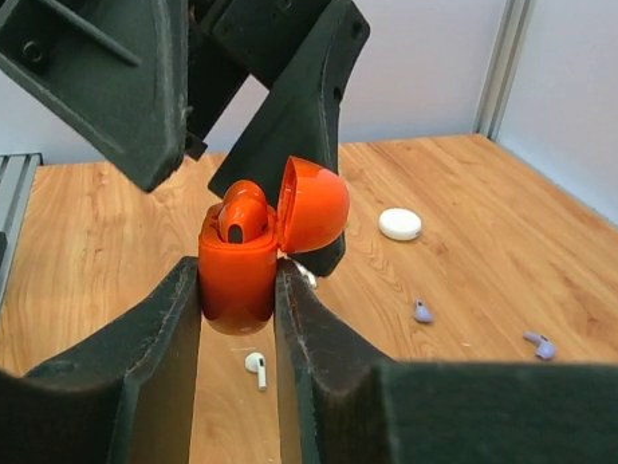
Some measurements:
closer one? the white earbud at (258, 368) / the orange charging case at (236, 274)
orange charging case
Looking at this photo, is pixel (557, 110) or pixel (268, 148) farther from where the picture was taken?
pixel (557, 110)
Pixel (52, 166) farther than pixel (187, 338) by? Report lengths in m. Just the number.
0.587
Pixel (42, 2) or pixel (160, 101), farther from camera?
pixel (42, 2)
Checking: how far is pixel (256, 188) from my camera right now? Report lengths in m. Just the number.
0.133
